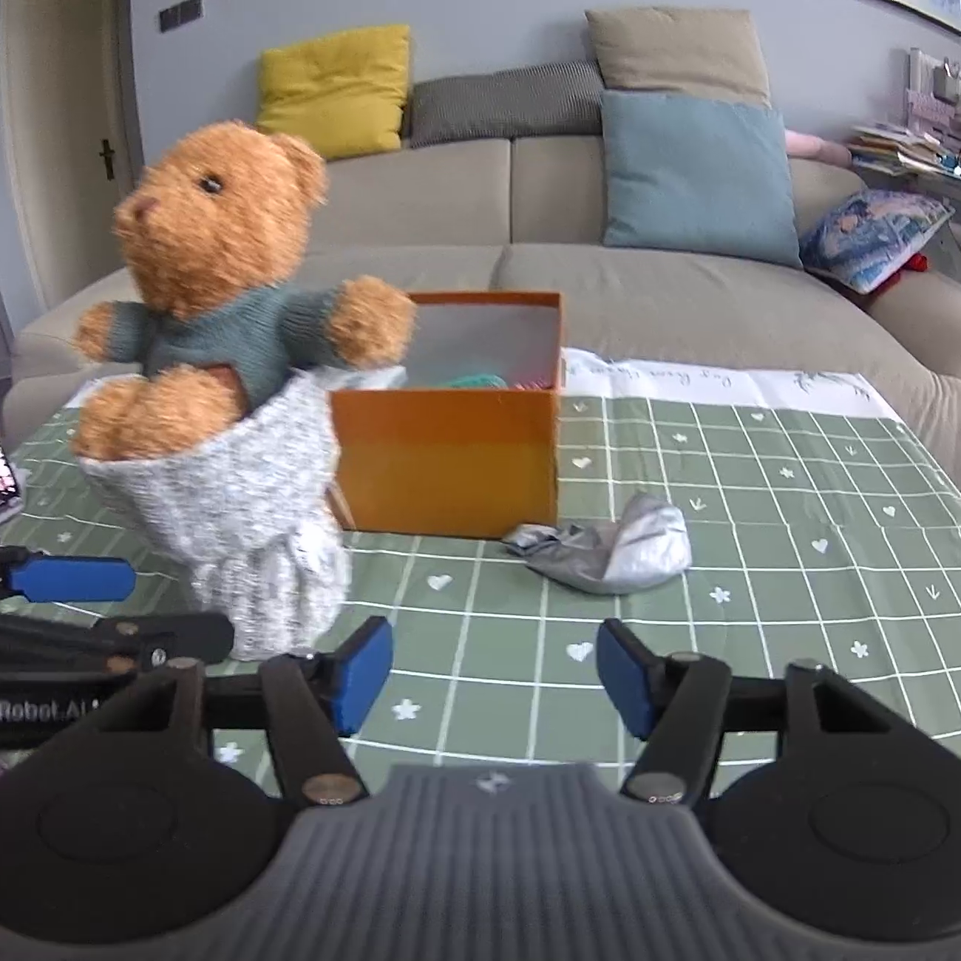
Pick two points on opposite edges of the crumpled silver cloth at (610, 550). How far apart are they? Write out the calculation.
True size ≈ 10.5 cm
Edges: (535, 571), (687, 529)
Size in pixels = √((687 − 535)² + (571 − 529)²) = 158 px
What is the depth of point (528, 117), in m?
1.09
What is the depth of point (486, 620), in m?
0.34
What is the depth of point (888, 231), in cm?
79.8
